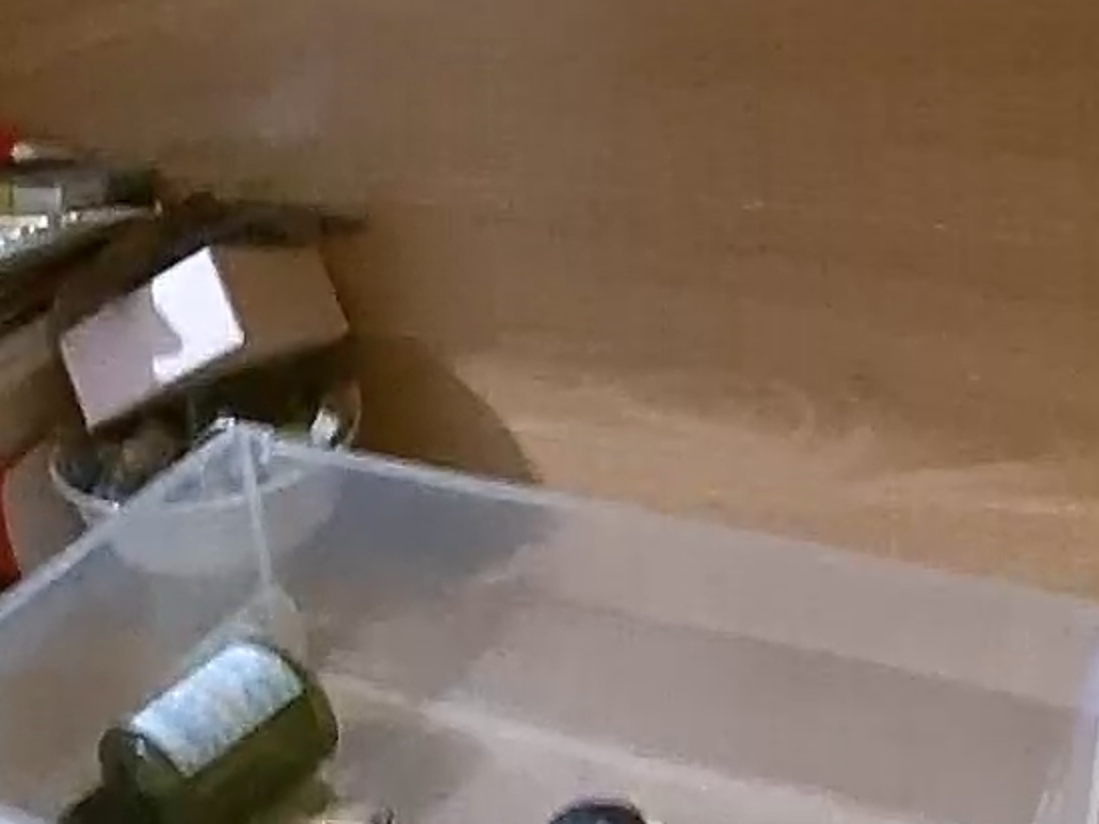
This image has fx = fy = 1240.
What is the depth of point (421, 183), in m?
0.406
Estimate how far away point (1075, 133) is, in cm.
30.9
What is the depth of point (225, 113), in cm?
42.1
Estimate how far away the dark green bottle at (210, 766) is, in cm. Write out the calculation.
True size: about 4.4 cm
Edge pixels: (141, 709), (271, 816)
Size in the image = sqrt((271 - 141)^2 + (816 - 709)^2) = 168 px
Distance from the camera = focal length * true size / size in the image = 1240 * 4.4 / 168 = 32.5 cm
